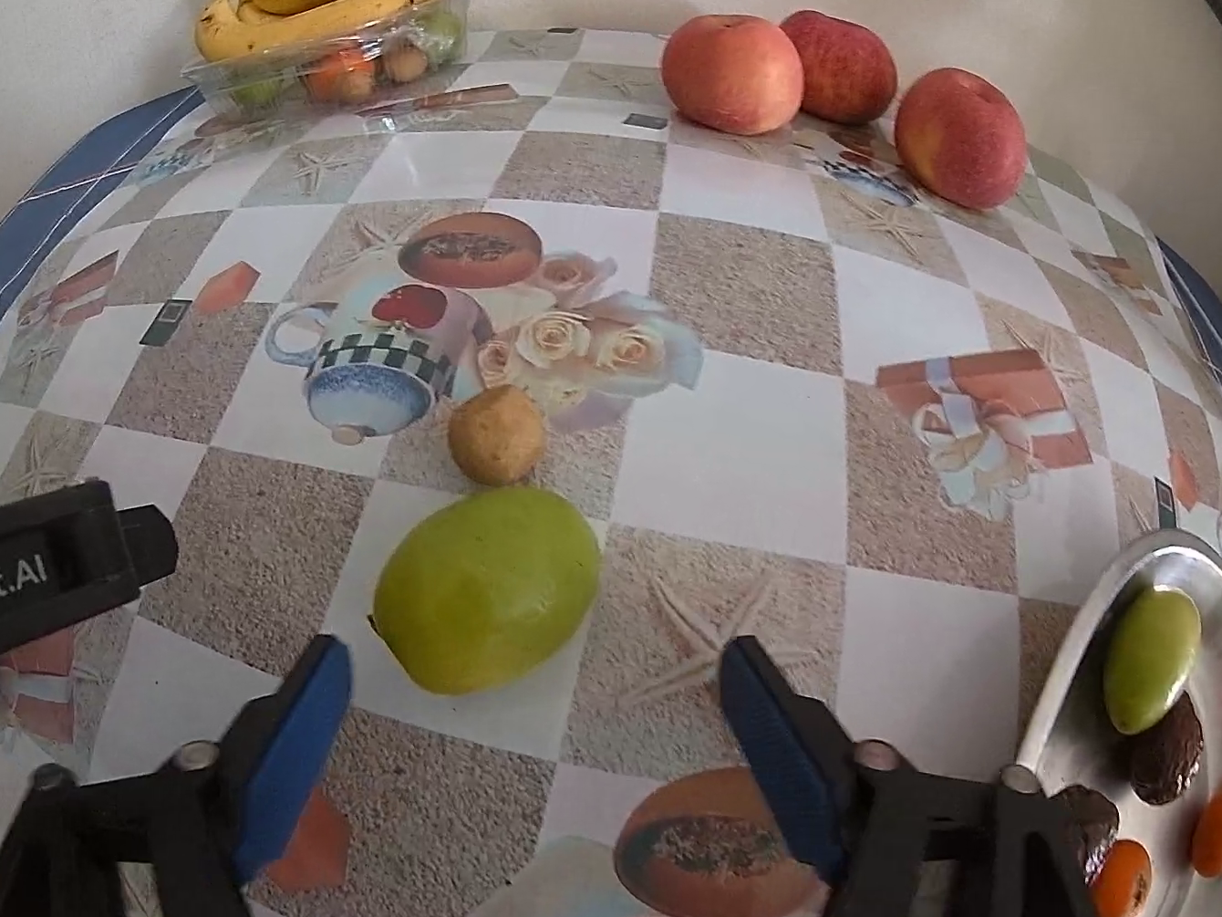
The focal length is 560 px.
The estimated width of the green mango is five centimetres.
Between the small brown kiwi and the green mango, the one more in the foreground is the green mango.
